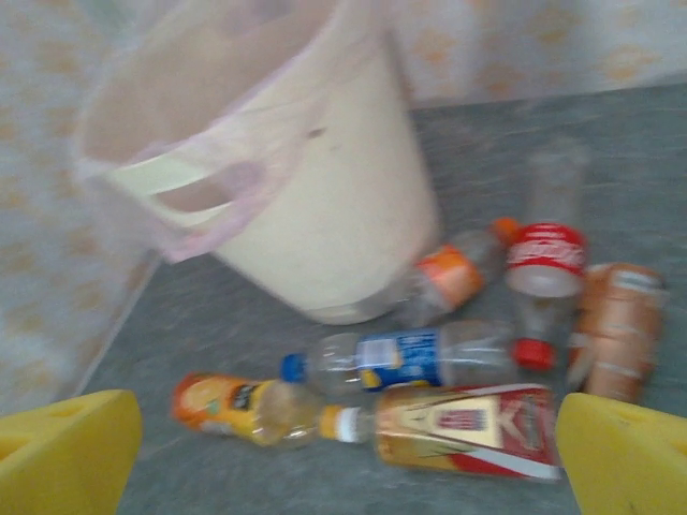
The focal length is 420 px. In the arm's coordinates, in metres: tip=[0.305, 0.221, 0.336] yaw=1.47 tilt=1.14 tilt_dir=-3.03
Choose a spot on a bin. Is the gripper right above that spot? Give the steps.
Bin: pixel (322, 215)
Where the gripper would land: below the image
Offset right in the image: about -0.078 m
Offset up in the image: about 0.186 m
Image right, in the arm's axes = (cos(yaw), sin(yaw)) = (cos(1.47), sin(1.47)) = (0.101, 0.995)
Image up, in the arm's axes = (-sin(yaw), cos(yaw)) = (-0.995, 0.101)
Move = offset right * image right + offset up * image up = -0.078 * (0.101, 0.995) + 0.186 * (-0.995, 0.101) = (-0.193, -0.059) m
New position = tip + move = (0.305, 0.221) + (-0.193, -0.059) = (0.112, 0.162) m
Length of the move = sqrt((-0.193)^2 + (-0.059)^2) = 0.202 m
Lined up (within 0.02 m)? 0.202 >= 0.02, so no
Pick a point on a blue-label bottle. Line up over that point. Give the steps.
Blue-label bottle: pixel (413, 359)
Where the gripper would land: below the image
Offset right in the image: about -0.058 m
Offset up in the image: about 0.119 m
Image right, in the arm's axes = (cos(yaw), sin(yaw)) = (cos(1.47), sin(1.47)) = (0.101, 0.995)
Image up, in the arm's axes = (-sin(yaw), cos(yaw)) = (-0.995, 0.101)
Move = offset right * image right + offset up * image up = -0.058 * (0.101, 0.995) + 0.119 * (-0.995, 0.101) = (-0.124, -0.046) m
New position = tip + move = (0.305, 0.221) + (-0.124, -0.046) = (0.181, 0.175) m
Length of the move = sqrt((-0.124)^2 + (-0.046)^2) = 0.132 m
Already lined up (within 0.02 m)? 0.132 >= 0.02, so no
